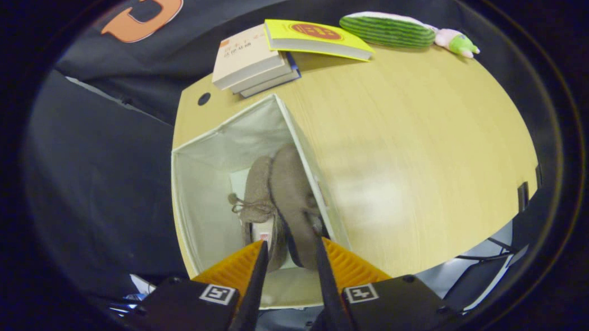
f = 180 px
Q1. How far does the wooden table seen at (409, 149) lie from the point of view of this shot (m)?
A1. 0.307 meters.

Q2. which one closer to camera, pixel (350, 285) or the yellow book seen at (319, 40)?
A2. Pixel (350, 285).

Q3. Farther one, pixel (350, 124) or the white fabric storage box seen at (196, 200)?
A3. Pixel (350, 124).

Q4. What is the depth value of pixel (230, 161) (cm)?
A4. 33.4 centimeters.

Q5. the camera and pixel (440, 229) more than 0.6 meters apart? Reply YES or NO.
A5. NO.

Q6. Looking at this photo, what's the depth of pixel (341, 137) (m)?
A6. 0.359 meters.

